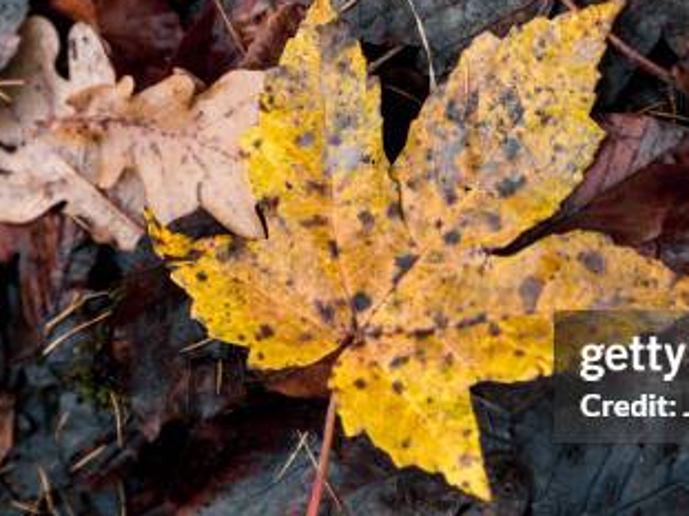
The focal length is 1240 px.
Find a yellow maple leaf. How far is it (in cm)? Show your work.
Pixel: (419, 233)
Edges: (255, 366), (619, 7)
Size in pixels = sqrt((619 - 255)^2 + (366 - 7)^2) = 511 px
Actual size: about 11.3 cm
Depth = focal length * actual size / size in pixels = 1240 * 11.3 / 511 = 27.4 cm
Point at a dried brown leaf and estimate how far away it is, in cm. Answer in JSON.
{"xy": [105, 142], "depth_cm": 31.6}
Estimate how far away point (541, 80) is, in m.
0.269
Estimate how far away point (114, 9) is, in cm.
32.4
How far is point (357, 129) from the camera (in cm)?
27.4
